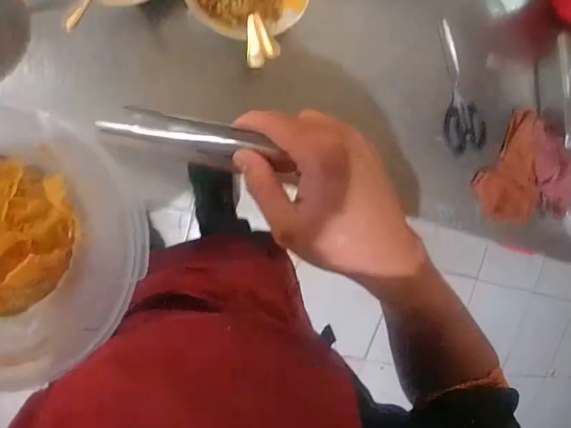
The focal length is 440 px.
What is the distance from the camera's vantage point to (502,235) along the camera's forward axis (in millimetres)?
672

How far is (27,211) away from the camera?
0.50 m

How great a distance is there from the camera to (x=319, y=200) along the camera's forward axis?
0.838 feet

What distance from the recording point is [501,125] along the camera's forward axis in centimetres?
65.9

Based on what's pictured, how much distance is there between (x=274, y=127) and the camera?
284 millimetres

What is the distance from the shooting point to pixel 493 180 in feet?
2.17

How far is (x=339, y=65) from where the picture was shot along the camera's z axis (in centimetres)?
61.0

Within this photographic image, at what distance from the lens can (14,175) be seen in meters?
0.50

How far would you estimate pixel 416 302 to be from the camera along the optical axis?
11.89 inches
